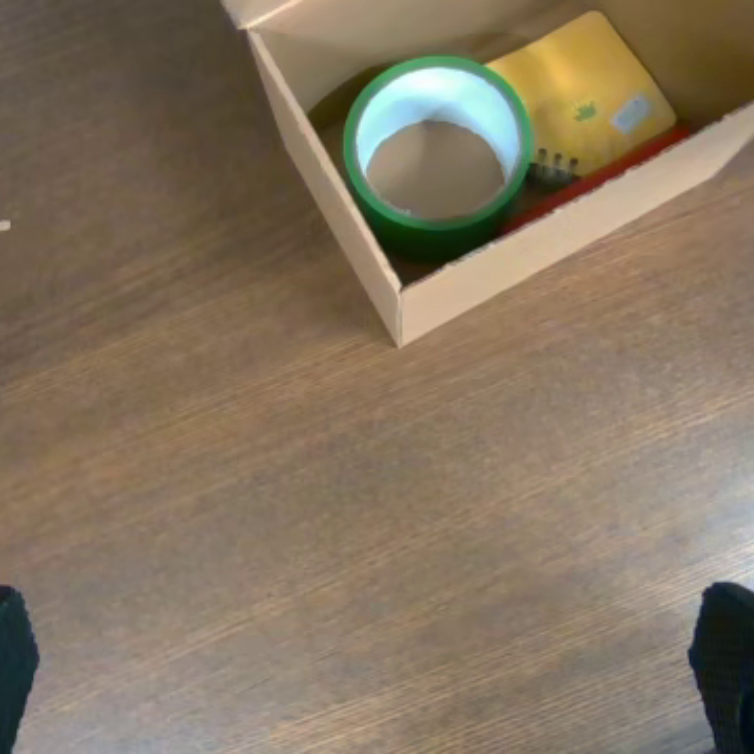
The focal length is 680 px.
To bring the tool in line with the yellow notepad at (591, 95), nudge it right.
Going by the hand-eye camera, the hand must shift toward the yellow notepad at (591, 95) up.
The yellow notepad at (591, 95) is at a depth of 36.0 cm.
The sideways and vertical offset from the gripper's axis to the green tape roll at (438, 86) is 3.4 cm to the right and 5.3 cm up.
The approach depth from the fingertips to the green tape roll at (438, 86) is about 30.9 cm.
